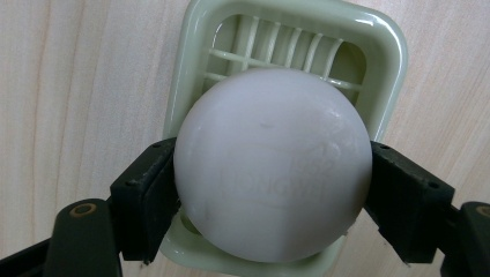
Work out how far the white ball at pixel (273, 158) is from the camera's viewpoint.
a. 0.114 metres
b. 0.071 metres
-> b.
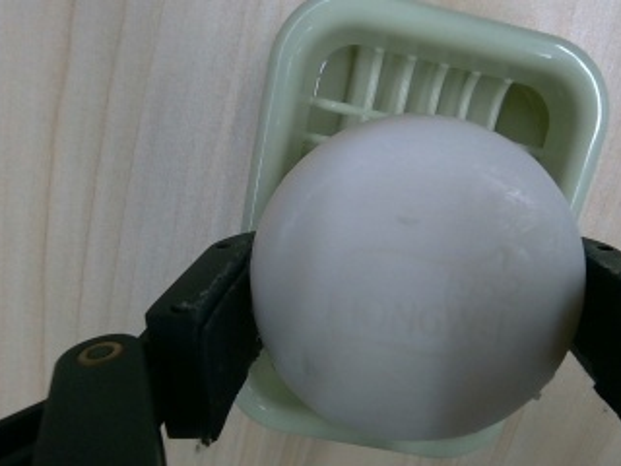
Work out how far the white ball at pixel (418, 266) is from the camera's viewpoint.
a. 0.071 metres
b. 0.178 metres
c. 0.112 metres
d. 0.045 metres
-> a.
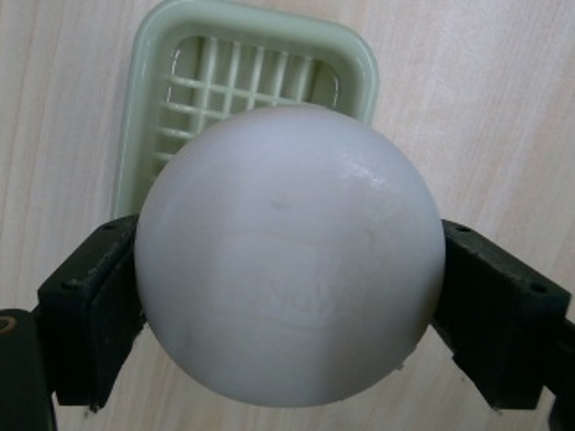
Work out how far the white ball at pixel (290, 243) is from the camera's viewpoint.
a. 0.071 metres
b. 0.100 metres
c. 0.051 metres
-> a.
